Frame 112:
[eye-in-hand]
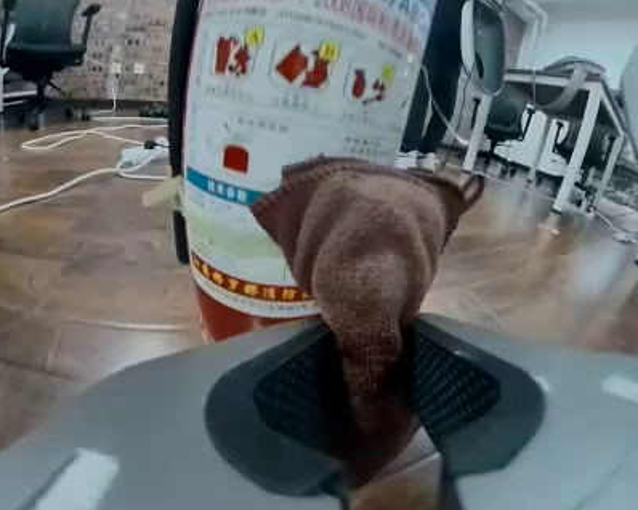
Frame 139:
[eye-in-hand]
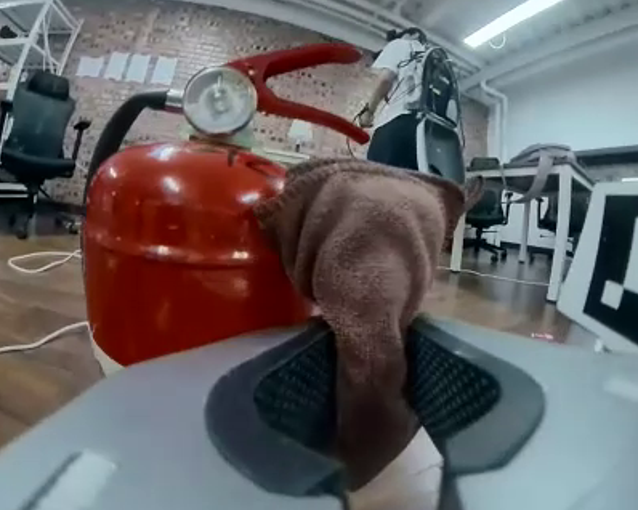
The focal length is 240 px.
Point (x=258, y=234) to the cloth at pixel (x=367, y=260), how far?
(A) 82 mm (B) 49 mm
(B) 49 mm
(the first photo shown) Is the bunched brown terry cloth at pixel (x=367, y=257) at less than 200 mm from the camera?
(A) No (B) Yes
(B) Yes
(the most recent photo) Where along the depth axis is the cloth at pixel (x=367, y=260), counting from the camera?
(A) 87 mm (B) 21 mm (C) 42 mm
(A) 87 mm
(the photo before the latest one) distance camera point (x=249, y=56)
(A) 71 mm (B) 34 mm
(A) 71 mm
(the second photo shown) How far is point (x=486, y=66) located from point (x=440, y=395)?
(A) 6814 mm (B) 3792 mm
(B) 3792 mm
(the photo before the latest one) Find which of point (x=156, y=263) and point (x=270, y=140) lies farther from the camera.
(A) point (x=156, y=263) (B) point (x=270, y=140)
(A) point (x=156, y=263)
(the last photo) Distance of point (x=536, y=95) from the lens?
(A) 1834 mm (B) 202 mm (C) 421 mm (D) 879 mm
(A) 1834 mm
